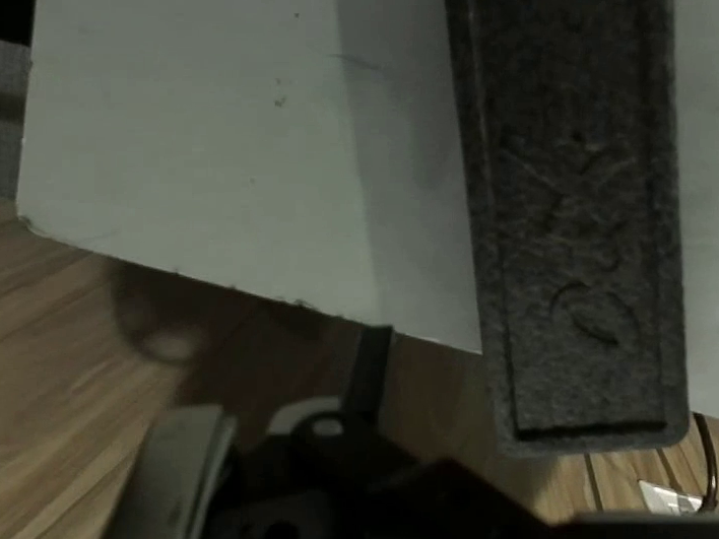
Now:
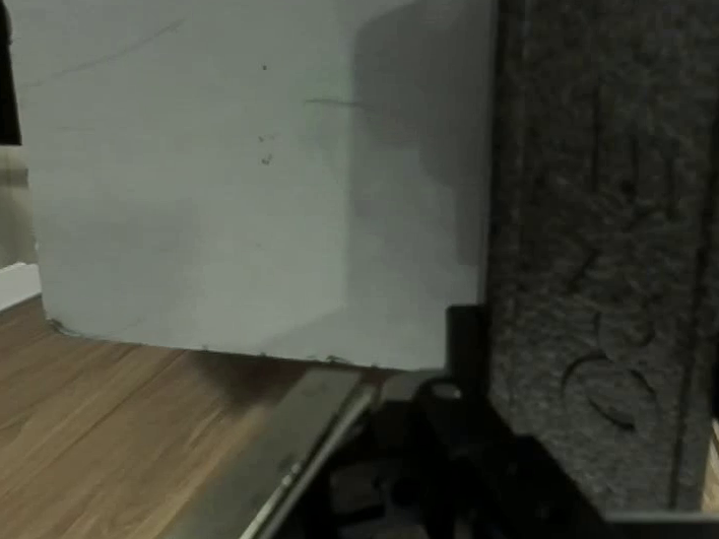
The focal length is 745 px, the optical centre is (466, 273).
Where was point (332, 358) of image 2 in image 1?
[300, 302]
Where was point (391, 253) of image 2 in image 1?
[380, 211]
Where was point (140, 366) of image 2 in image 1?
[33, 302]
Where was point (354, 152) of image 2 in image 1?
[365, 111]
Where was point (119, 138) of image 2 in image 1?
[134, 51]
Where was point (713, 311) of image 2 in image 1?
moved
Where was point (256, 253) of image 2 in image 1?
[249, 188]
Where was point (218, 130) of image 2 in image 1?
[237, 64]
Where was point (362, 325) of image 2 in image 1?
[338, 274]
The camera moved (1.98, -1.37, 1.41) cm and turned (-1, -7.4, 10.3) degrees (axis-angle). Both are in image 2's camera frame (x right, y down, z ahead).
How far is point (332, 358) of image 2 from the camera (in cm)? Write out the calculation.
Match in image 1: (300, 302)
Lens distortion: small
Corrected for the turn = (300, 302) rotated by (1, 7.4, -10.3) degrees = (405, 309)
Disparity in x = 405 - 332 = 73 px
Pixels from centre = 405 - 466 = -61 px
Depth = (focal length * move right - pixels from centre * move ahead) / disparity = (745 * 1.98 - (-61) * 1.41) / 73 = (1475.1 - (-86.01)) / 73 = 1561.11 / 73 = 21.4 cm
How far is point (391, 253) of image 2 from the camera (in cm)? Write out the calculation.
Match in image 1: (380, 211)
Lens distortion: small
Corrected for the turn = (380, 211) rotated by (1, 7.4, -10.3) degrees = (465, 206)
Disparity in x = 465 - 391 = 74 px
Pixels from centre = 465 - 466 = -1 px
Depth = (focal length * move right - pixels from centre * move ahead) / disparity = (745 * 1.98 - (-1) * 1.41) / 74 = (1475.1 - (-1.41)) / 74 = 1476.51 / 74 = 20.0 cm
